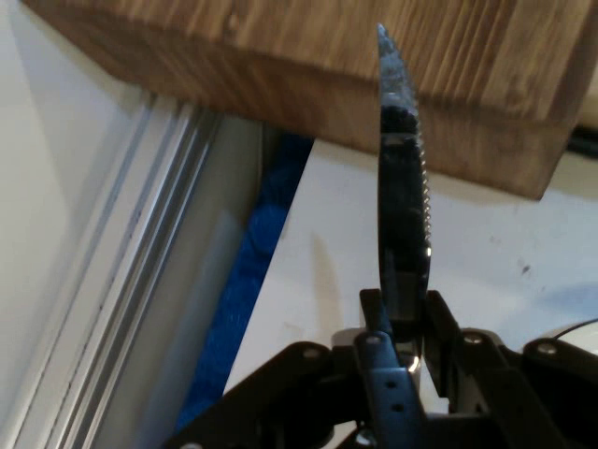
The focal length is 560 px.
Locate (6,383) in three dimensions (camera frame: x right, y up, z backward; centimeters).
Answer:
(-26.7, -14.6, -51.8)

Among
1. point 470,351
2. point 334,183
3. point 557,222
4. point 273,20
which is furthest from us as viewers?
point 334,183

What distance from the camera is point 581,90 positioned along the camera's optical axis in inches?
11.80

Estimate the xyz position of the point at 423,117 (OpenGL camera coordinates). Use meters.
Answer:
(0.075, 0.064, -0.343)

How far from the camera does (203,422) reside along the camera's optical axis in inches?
4.21

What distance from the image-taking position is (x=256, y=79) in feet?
1.31

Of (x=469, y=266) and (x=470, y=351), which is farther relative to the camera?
(x=469, y=266)

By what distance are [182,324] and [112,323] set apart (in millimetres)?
283

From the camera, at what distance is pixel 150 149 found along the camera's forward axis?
543mm

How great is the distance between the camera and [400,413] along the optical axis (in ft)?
0.33

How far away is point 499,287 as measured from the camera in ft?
1.33

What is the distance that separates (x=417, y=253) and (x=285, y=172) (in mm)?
542

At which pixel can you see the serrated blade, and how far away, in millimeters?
[404, 178], 165 millimeters

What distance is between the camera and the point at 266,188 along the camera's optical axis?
0.71m

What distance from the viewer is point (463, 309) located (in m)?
0.41

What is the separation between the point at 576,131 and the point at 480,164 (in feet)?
0.27

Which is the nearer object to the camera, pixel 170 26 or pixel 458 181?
pixel 170 26

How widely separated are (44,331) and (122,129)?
20.7 cm
